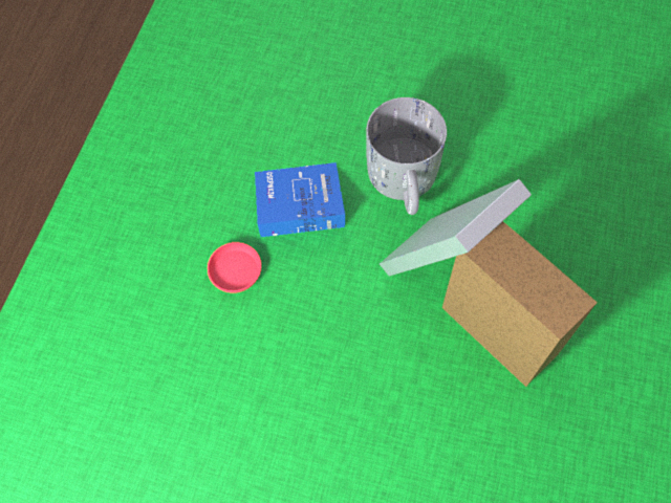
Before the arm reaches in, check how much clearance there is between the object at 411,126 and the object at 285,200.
approx. 3.1 cm

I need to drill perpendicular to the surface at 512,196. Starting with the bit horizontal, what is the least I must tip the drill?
approx. 67 deg

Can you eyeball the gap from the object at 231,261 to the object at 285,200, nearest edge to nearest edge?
approx. 1.8 cm

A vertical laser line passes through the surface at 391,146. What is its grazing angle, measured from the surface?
approx. 89 deg

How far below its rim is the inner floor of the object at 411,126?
approx. 6.6 cm

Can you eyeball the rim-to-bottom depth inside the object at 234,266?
approx. 0.9 cm

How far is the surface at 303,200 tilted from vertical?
approx. 70 deg

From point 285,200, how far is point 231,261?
approx. 8.1 cm

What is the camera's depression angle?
approx. 65 deg

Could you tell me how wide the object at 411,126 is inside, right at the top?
approx. 7.4 cm

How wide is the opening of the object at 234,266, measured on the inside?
approx. 4.9 cm

